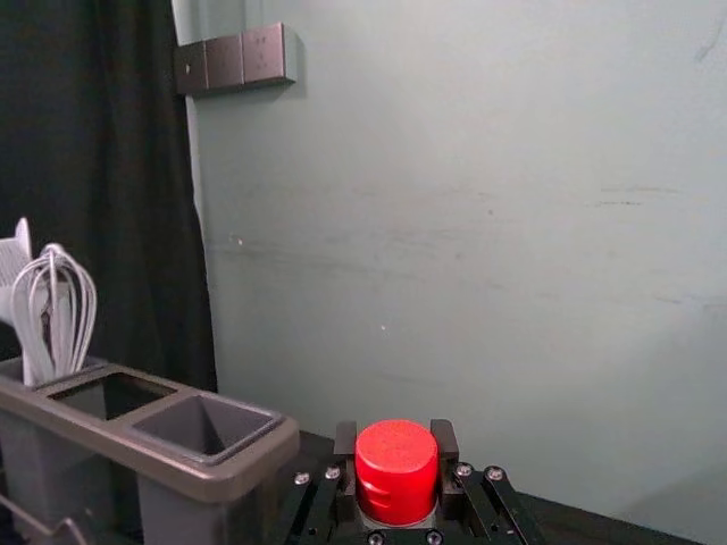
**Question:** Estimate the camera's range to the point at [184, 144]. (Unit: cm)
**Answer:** 89.9 centimetres

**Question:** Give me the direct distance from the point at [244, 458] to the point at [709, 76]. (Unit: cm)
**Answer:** 66.3 centimetres

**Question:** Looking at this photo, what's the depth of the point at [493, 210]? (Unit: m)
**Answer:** 0.679 metres

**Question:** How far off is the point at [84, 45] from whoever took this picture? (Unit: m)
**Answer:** 0.775 metres

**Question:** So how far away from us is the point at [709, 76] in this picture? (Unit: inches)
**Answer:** 21.1 inches

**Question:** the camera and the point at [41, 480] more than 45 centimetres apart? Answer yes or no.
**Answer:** No

